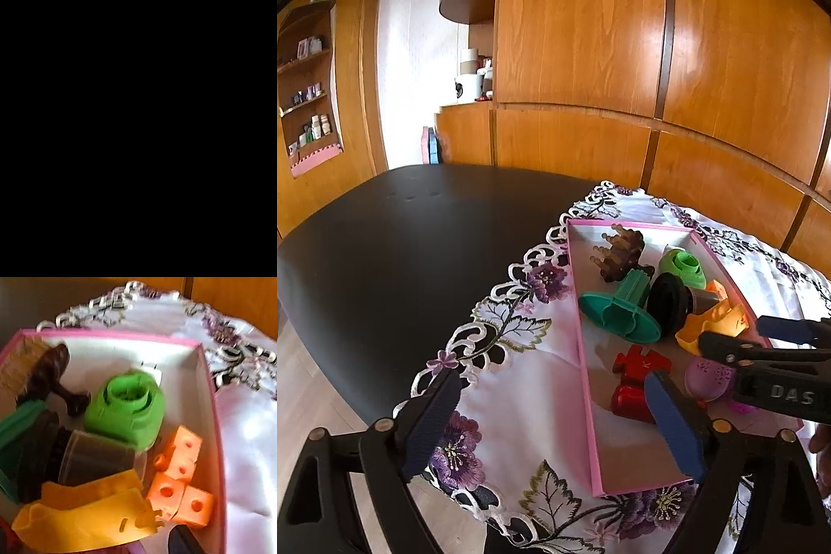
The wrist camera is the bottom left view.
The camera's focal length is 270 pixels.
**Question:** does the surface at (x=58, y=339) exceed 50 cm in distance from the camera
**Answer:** No

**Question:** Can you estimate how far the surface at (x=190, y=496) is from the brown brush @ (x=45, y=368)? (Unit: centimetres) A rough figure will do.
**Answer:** 13 cm

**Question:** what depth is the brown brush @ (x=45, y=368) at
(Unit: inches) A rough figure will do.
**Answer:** 7 in

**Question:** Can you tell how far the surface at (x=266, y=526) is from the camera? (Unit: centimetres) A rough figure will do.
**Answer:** 17 cm

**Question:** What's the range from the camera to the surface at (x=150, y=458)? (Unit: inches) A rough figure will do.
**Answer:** 7 in

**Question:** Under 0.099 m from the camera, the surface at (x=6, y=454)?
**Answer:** No

